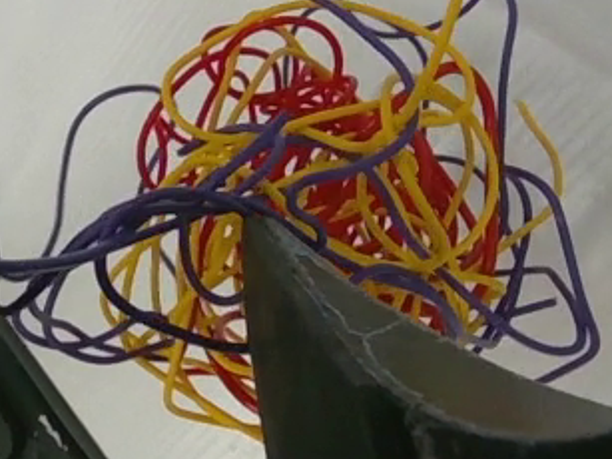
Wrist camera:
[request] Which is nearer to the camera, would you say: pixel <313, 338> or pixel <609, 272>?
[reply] Pixel <313, 338>, it seems.
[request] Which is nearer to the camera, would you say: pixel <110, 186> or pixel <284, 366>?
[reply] Pixel <284, 366>, it seems.
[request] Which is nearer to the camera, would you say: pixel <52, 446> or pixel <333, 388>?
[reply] Pixel <333, 388>, it seems.
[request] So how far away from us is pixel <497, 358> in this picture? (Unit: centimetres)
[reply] Depth: 28.2 cm.
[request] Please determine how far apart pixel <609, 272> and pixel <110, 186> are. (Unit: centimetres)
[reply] I'd say 17.9 cm.
